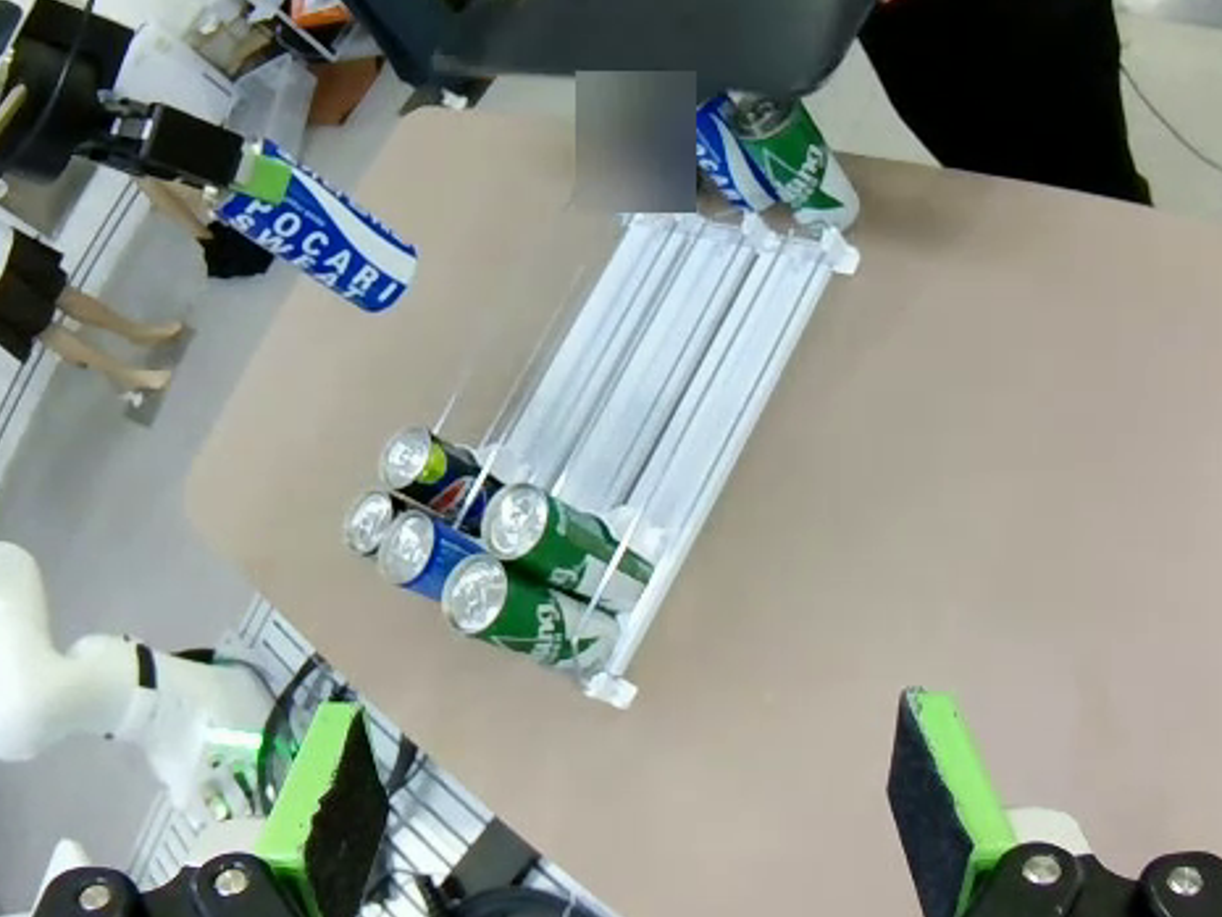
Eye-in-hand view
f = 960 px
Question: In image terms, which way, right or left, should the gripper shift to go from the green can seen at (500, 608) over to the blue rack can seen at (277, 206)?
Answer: Left.

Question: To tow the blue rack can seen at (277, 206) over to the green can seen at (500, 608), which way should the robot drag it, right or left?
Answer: Right.

